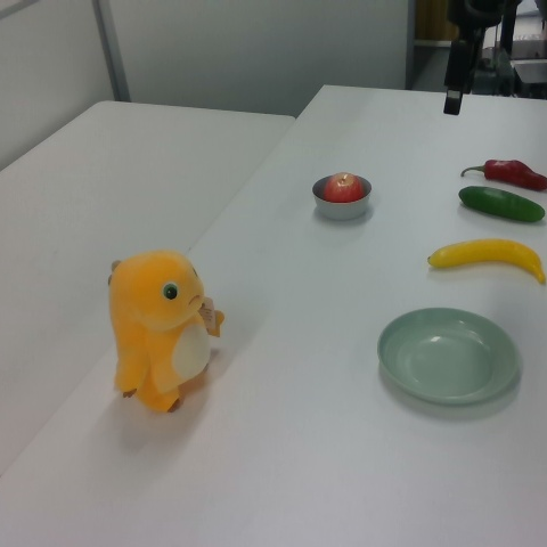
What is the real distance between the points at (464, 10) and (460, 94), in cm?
10.7
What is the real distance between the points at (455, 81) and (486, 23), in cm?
8.2
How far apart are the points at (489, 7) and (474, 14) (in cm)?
2.0
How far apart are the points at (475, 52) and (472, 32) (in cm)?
3.2
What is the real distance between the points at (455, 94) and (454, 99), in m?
0.009
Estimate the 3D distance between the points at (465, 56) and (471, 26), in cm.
4.4
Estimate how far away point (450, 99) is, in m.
0.954
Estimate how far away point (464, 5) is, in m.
0.903
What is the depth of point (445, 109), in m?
0.972
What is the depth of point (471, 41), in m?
0.920
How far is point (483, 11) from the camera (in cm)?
90.1
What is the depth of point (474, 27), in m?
0.913
